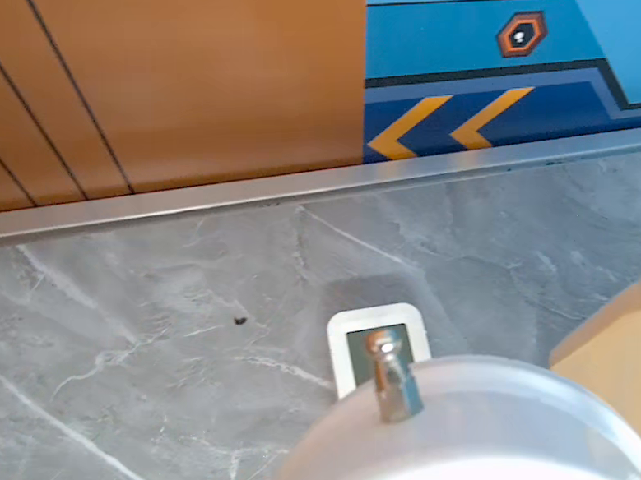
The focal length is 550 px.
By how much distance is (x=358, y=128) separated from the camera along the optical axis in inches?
20.99

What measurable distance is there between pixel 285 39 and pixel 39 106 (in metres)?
0.176

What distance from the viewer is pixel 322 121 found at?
0.519 m

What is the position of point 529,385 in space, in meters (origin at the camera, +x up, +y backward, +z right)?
(-0.024, -0.092, 0.037)

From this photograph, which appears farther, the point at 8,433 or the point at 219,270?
the point at 219,270

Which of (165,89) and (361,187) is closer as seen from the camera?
(165,89)

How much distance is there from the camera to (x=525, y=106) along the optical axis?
0.538 metres

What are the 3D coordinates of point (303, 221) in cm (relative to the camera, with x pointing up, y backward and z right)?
(1.3, -51.2, -1.0)

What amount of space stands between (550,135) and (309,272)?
30.1 centimetres

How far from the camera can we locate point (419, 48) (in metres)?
0.469

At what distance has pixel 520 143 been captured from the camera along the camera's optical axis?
1.919 ft

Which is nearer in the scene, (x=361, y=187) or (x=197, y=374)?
(x=197, y=374)

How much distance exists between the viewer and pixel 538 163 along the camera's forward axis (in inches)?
21.26

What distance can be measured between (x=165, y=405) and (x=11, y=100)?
0.221 meters

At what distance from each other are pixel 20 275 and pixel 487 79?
40.3cm

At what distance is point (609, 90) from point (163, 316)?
459 mm

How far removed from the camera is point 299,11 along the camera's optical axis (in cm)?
43.1

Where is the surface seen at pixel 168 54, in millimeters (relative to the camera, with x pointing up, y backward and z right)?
(117, -449, -96)

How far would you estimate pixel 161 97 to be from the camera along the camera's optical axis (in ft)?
1.569

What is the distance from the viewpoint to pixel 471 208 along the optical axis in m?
0.514

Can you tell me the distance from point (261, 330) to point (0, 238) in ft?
0.677
